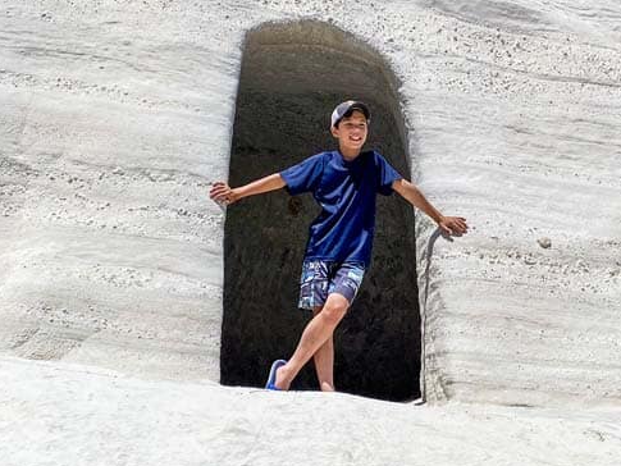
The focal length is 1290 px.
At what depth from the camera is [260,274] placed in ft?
32.4

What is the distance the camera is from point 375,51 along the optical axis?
8.18 m

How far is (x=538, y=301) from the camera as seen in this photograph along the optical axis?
6.83 m

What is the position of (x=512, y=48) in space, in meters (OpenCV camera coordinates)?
(1.36, -1.24, 8.53)

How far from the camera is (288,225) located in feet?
32.6

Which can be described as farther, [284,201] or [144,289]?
[284,201]

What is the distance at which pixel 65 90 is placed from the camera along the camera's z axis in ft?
23.3

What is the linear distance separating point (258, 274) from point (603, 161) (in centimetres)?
308

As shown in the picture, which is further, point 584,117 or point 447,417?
point 584,117

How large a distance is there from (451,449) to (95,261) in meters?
2.48

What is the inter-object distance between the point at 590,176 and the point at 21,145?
336cm

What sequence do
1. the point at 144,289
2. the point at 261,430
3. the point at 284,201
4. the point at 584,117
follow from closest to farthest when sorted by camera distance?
the point at 261,430 < the point at 144,289 < the point at 584,117 < the point at 284,201

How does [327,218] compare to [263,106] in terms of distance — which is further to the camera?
[263,106]

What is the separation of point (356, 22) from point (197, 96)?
150 centimetres

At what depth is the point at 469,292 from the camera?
6.77 metres

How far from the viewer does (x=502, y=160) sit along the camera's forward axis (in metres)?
7.62

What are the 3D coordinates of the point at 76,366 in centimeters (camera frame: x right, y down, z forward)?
(-92, 52, 516)

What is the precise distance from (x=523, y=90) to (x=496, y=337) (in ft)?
7.23

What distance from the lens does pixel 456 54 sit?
27.1 ft

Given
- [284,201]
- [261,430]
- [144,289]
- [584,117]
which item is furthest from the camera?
[284,201]

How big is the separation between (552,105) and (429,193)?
135 cm

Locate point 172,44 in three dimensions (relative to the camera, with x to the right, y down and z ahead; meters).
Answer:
(-0.80, -1.10, 7.50)

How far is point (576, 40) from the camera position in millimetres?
8843
